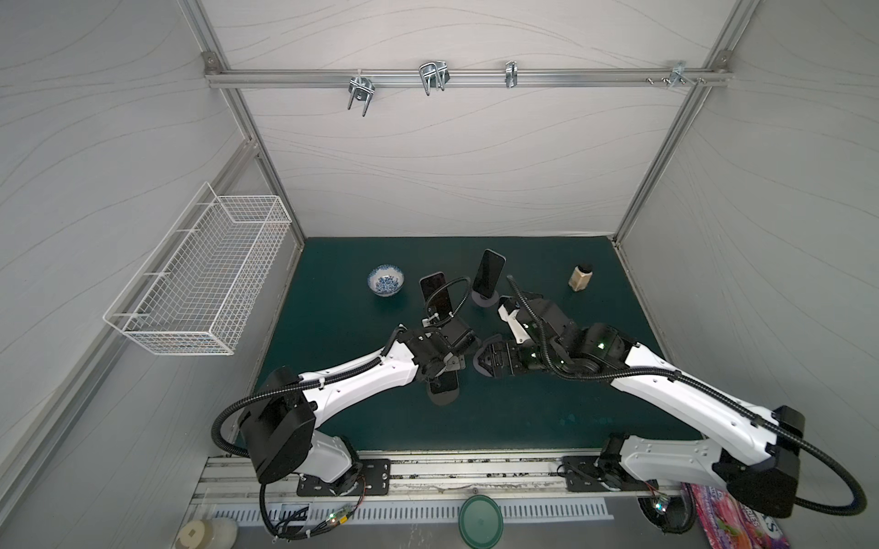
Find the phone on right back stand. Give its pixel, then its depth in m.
(490, 267), 1.101 m
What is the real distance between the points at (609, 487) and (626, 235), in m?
0.849
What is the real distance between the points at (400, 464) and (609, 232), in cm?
105.7
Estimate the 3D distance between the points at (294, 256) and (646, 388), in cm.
116.1
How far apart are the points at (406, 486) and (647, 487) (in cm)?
53.1
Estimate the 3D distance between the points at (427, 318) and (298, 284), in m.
0.608
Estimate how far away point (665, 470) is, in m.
0.566
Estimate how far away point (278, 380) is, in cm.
44.4
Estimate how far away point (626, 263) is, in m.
1.241
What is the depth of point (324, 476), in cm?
60.4
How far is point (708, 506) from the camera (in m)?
0.700
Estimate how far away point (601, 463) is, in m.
0.679
